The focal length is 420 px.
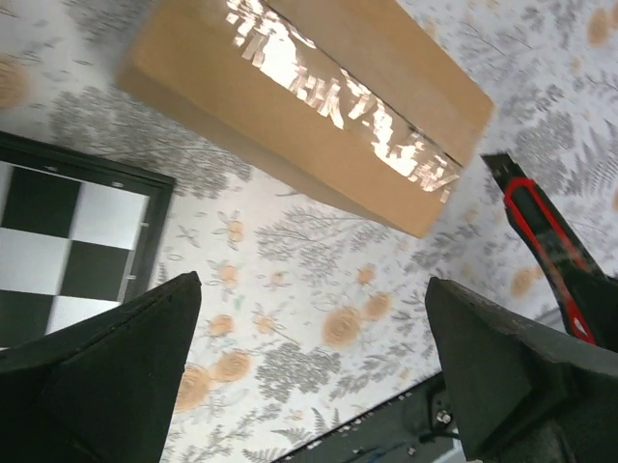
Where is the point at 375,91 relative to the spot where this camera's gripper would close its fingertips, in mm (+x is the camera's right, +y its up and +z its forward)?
(30, 89, 52)

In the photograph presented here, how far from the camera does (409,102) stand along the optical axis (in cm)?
21.3

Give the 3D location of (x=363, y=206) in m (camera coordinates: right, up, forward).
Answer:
(0.029, 0.013, 0.219)

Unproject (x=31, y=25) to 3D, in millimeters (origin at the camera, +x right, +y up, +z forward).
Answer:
(-155, 115, 235)

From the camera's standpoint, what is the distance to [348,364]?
403mm

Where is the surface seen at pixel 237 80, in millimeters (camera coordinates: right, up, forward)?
(-30, 62, 172)

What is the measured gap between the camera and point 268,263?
1.108 feet

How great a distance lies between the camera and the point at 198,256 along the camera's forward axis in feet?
1.016

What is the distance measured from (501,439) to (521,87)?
1.406 feet

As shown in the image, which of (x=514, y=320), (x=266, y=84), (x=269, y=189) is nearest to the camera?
(x=514, y=320)

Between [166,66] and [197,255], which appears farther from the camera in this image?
[197,255]

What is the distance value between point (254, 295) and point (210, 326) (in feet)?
0.136

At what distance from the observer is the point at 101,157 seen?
266 mm

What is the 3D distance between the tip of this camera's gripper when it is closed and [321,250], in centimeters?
20.9

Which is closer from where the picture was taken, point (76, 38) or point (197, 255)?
point (76, 38)

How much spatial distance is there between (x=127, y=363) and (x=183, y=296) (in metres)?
0.041

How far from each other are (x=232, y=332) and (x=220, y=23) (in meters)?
0.241

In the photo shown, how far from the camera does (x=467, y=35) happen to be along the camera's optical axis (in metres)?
0.378

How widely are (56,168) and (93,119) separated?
0.134ft

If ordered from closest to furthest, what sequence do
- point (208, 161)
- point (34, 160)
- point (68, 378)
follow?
point (68, 378) → point (34, 160) → point (208, 161)

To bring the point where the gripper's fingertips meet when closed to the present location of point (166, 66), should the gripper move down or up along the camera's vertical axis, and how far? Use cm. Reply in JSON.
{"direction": "up", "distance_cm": 8.4}

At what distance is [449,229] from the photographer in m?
0.424

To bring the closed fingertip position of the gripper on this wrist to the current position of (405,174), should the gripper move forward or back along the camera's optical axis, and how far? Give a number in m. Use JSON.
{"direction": "forward", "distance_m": 0.073}

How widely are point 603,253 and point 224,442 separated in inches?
22.28

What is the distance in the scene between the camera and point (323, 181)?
20.5 cm

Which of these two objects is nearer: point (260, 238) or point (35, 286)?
point (35, 286)

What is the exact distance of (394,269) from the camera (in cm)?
40.2
